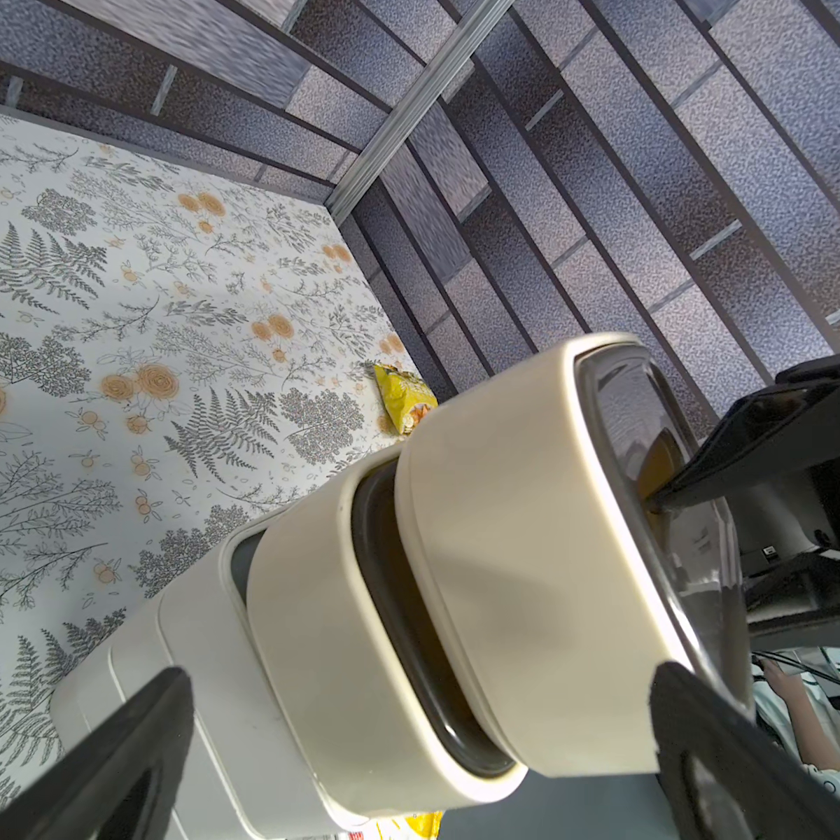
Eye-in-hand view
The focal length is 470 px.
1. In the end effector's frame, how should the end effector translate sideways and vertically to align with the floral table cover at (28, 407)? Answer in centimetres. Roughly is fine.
left: 32 cm; down: 8 cm
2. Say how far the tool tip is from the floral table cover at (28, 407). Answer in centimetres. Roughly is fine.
44 cm
